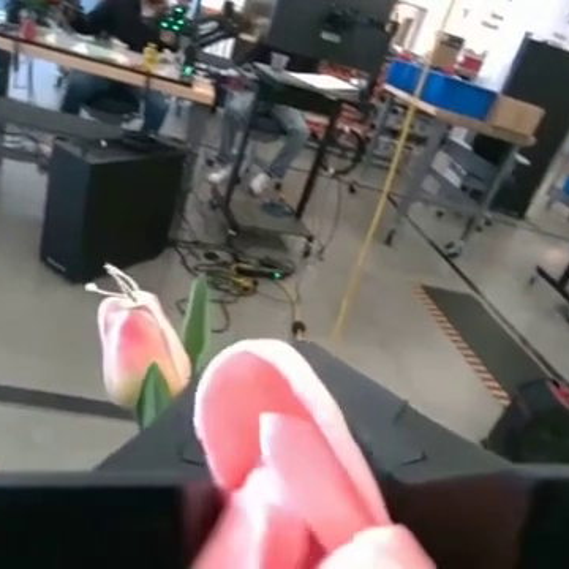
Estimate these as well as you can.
A robot ignoring depth compares the image sizes of the leaf located at (x=155, y=394) and the pink tulip located at (x=305, y=514). Would it underestimate or overestimate the true size of the pink tulip located at (x=305, y=514) relative to the leaf located at (x=155, y=394)?
overestimate
Suppose a tracker confused the two and placed the pink tulip located at (x=305, y=514) at the leaf located at (x=155, y=394)'s location. In the image, is its error toward the right or left?
left
Panning a tight window horizontally from the leaf located at (x=155, y=394) toward the pink tulip located at (x=305, y=514): is that a pan to the left or right?
right
